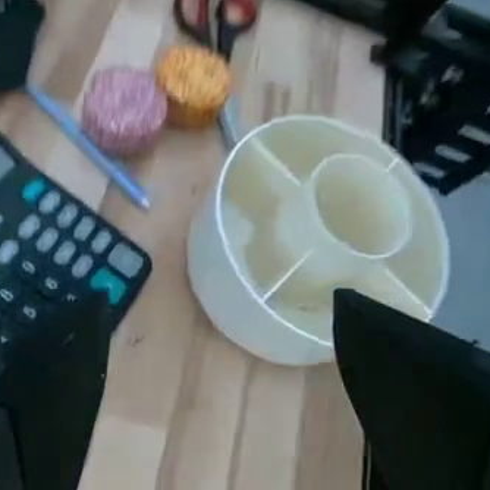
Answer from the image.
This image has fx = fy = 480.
Query: From the wrist camera, does the black calculator show up left or right of the gripper?
1: left 2: right
Result: 1
Query: How far forward of the tool tip is the black calculator, along the tool axis?
1: 0.091 m 2: 0.047 m 3: 0.177 m 4: 0.343 m
Result: 3
